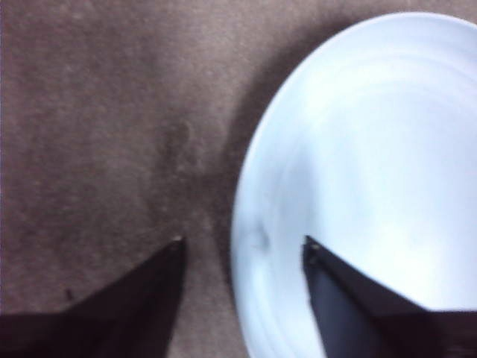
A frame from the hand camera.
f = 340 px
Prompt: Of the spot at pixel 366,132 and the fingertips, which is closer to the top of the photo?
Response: the spot at pixel 366,132

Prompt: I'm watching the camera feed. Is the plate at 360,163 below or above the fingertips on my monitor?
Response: above

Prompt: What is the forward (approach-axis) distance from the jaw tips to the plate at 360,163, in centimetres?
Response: 5

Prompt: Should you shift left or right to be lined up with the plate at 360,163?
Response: right

